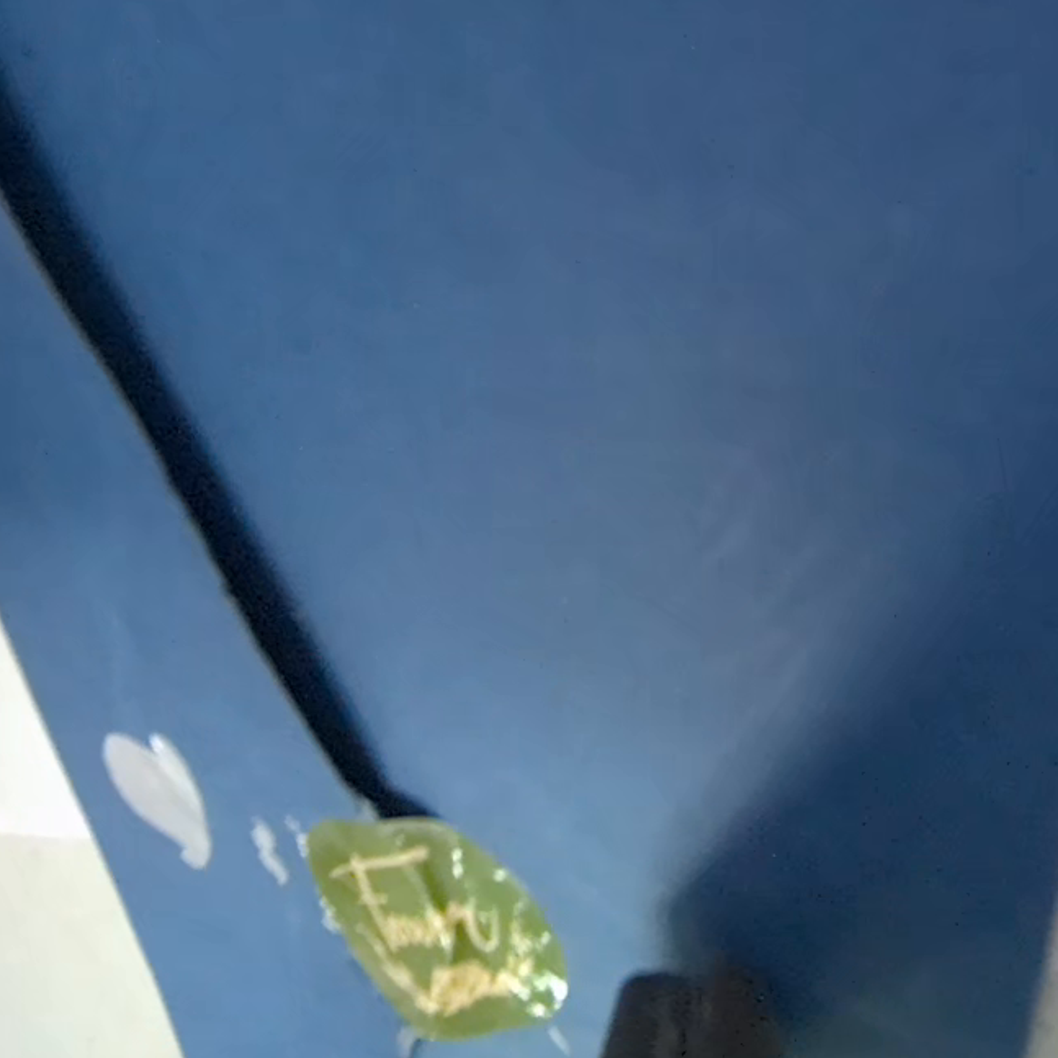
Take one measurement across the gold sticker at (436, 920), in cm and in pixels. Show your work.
True size ≈ 2.7 cm
Opposite edges: (359, 819), (521, 1029)
Apparent size = sqrt((521 - 359)^2 + (1029 - 819)^2) = 265 px
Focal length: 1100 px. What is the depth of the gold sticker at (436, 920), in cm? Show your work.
Distance = focal length * true size / apparent size = 1100 * 2.7 / 265 = 11.2 cm
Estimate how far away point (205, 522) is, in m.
0.101
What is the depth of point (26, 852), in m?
0.164
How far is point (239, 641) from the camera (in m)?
0.105
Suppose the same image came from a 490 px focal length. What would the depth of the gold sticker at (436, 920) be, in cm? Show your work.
Distance = focal length * true size / apparent size = 490 * 2.7 / 265 = 5.0 cm
